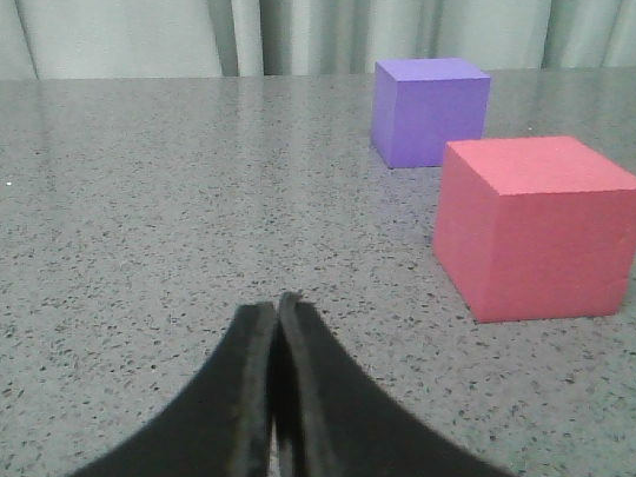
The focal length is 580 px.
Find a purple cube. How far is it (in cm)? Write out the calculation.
Pixel: (431, 100)
Edges: (373, 113), (484, 113)
Size in pixels = 484 − 373 = 111 px
Physical size ≈ 7.6 cm
Depth = focal length × physical size / size in pixels = 580 × 7.6 / 111 = 39.7 cm
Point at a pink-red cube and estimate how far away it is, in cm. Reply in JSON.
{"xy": [541, 218], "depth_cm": 22.1}
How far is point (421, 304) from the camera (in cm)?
25.2
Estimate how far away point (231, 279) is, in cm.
27.1
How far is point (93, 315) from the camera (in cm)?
24.9
